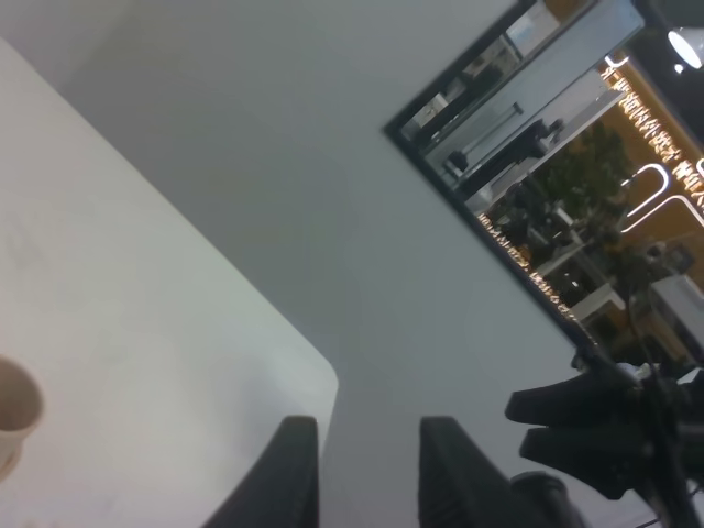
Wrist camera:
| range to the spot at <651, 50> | 1056 mm |
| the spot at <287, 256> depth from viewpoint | 1214 mm |
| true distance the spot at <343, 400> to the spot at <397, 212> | 389 mm |
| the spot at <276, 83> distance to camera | 1112 mm |
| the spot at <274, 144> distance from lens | 1149 mm |
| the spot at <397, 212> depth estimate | 1171 mm |
